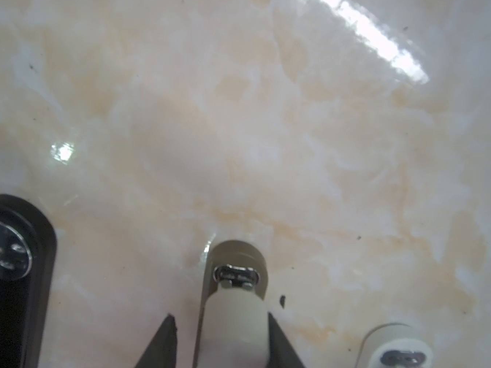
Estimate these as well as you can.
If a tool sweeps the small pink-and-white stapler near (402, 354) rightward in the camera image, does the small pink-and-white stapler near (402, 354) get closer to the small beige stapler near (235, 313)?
no
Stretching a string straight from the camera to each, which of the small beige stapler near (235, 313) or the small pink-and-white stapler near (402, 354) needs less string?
the small beige stapler
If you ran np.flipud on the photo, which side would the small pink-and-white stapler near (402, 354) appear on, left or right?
right
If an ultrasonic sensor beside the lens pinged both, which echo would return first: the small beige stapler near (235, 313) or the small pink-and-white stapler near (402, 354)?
the small beige stapler
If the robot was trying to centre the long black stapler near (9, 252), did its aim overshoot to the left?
no
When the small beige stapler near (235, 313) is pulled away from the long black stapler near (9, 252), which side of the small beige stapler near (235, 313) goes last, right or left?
left
